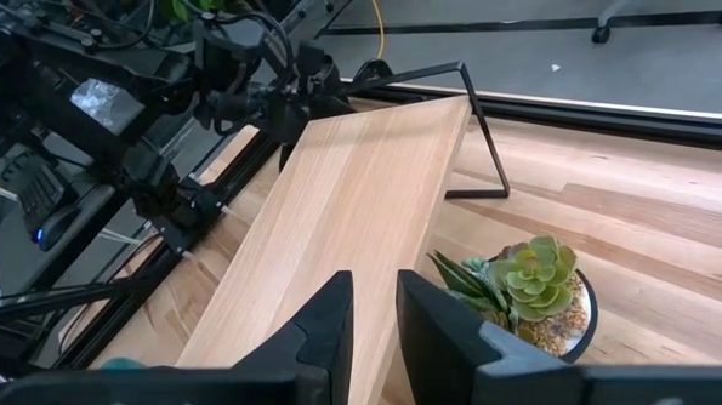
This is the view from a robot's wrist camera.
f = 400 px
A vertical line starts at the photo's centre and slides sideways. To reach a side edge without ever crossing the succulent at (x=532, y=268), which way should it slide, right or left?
Left
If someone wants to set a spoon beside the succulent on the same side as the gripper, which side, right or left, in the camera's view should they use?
Left
